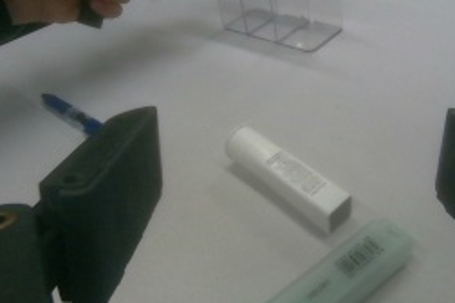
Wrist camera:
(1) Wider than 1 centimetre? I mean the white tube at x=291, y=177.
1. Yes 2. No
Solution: 1. Yes
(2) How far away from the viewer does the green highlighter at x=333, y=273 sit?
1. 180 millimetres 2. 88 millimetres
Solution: 1. 180 millimetres
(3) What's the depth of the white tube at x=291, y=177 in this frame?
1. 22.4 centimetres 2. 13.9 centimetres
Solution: 1. 22.4 centimetres
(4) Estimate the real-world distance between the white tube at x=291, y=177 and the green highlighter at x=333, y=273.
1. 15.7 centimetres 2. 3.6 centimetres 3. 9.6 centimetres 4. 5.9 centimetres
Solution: 4. 5.9 centimetres
